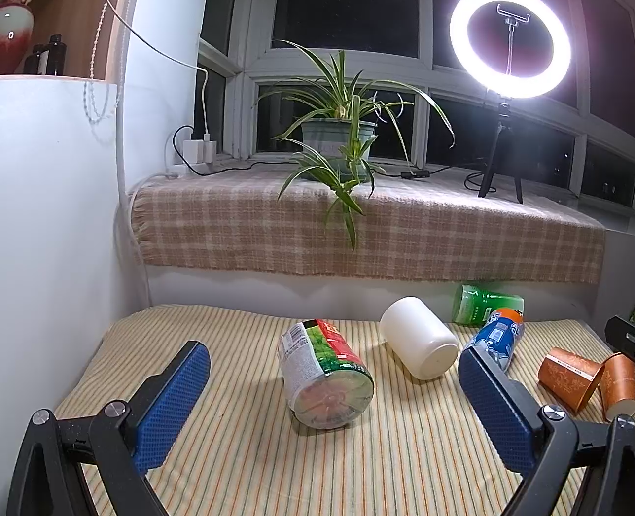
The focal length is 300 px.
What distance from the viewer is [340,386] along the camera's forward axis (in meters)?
0.254

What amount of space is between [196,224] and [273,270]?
145mm

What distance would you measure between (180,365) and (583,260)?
0.677 m

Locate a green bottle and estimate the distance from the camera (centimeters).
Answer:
(485, 307), 42.3 centimeters

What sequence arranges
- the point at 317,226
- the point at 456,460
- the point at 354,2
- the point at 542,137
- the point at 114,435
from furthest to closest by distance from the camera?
the point at 542,137, the point at 354,2, the point at 317,226, the point at 456,460, the point at 114,435

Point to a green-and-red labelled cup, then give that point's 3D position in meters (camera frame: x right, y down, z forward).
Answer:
(326, 373), at (0.007, 0.098, 0.246)

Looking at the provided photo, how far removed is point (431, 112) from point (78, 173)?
1165 mm

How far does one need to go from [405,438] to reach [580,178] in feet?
5.097

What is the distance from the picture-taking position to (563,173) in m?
1.091

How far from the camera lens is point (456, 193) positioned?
51.5 cm

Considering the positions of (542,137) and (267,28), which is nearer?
(267,28)

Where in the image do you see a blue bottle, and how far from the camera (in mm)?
[497, 338], 315 mm

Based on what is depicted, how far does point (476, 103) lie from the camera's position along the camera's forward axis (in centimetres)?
100.9

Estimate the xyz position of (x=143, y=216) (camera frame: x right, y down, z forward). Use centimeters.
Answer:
(-29.5, -7.0, 45.3)

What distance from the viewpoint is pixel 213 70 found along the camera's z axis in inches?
32.05

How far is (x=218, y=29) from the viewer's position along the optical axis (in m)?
0.827

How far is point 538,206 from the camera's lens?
492mm

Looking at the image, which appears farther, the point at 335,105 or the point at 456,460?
the point at 335,105

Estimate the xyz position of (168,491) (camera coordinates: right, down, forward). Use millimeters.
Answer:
(-134, 204, 184)

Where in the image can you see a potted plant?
(338, 141)

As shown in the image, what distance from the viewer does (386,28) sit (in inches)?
36.18

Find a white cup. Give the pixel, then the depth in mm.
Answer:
(419,346), 322 mm
